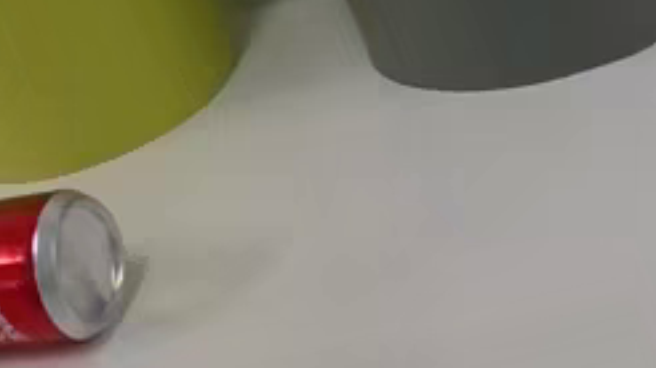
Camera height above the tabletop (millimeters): 193
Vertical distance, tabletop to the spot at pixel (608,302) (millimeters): 0
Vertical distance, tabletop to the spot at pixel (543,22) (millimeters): 26
